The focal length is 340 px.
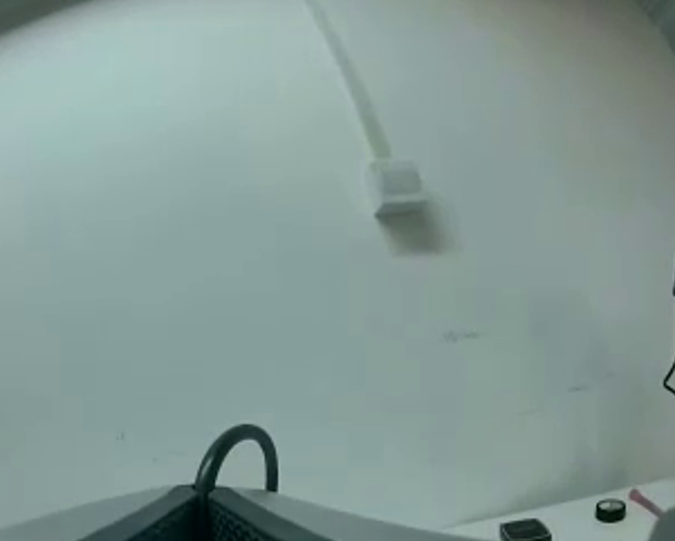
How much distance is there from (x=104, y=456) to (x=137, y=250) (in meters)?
0.363

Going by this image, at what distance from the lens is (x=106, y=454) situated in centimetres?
39.8

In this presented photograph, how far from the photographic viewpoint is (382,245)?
0.609 metres

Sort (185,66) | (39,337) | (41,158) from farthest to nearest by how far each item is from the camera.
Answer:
(185,66) > (41,158) > (39,337)

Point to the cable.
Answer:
(243, 432)

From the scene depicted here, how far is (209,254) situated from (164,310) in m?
0.121

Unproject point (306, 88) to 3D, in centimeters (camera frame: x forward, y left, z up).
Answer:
(69.1, 4.5, 37.7)

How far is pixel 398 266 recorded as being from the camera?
604mm

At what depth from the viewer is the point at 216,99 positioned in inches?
25.33

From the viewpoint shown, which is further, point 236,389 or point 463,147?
point 463,147

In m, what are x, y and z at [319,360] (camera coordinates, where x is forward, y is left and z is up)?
(0.526, 0.024, -0.138)

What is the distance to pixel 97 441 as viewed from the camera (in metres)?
0.401

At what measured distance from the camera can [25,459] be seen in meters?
0.351

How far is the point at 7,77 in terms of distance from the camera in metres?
0.580

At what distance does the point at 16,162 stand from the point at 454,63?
3.392 feet

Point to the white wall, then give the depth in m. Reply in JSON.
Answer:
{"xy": [162, 245], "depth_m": 0.525}

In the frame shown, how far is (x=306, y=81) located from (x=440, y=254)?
0.436 meters

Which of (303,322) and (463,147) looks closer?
(303,322)

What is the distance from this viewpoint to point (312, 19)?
2.550 ft
